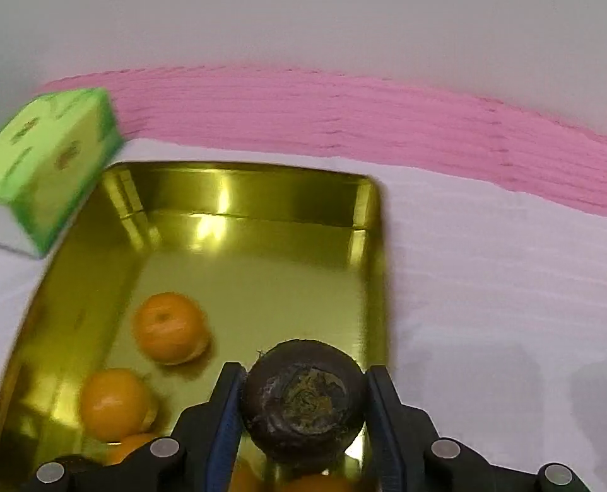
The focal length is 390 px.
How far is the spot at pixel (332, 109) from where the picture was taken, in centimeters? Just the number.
34.2
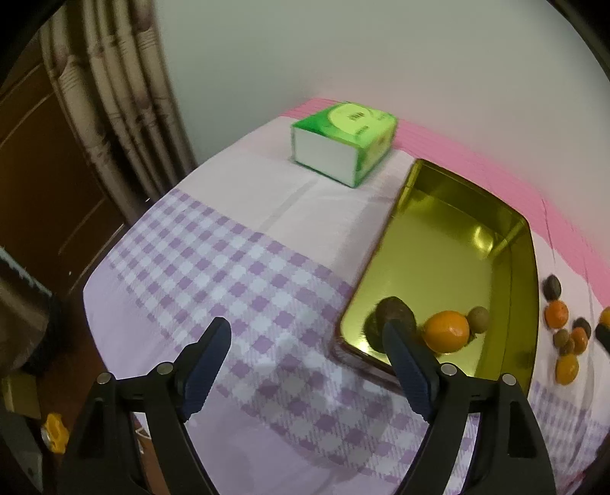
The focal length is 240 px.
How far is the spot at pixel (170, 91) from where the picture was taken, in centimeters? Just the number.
64.9
